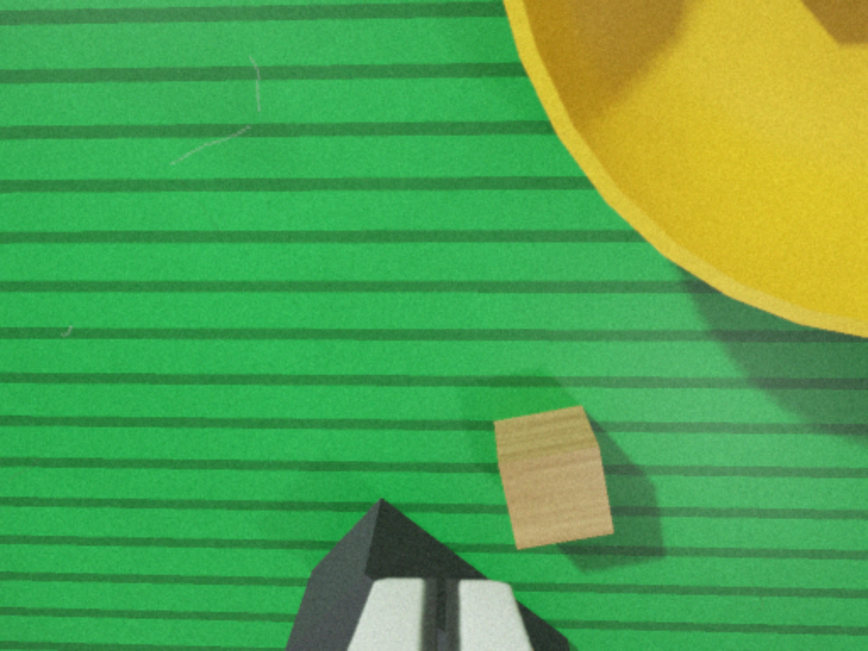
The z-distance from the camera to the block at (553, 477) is 6.7 inches.
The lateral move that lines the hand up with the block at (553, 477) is 1.1 inches right.
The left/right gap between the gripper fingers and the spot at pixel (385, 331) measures 0.7 inches left.
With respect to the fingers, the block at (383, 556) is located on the left.
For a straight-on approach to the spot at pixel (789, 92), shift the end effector 3.3 inches right and 2.9 inches up.
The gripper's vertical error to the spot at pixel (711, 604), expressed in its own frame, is 3.1 inches down.
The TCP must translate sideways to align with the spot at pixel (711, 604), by 3.3 inches right.
